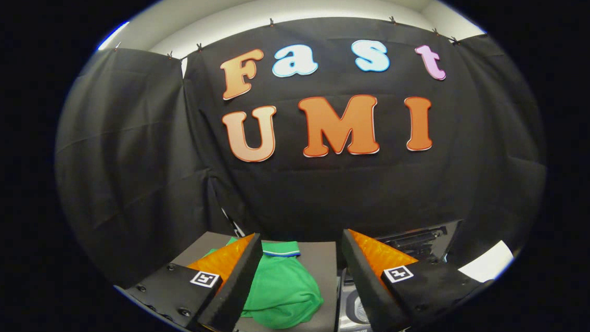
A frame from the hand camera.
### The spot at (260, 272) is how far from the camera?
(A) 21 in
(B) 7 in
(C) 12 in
(C)

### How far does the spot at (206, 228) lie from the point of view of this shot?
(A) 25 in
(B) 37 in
(B)

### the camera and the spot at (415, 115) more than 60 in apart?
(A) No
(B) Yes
(A)

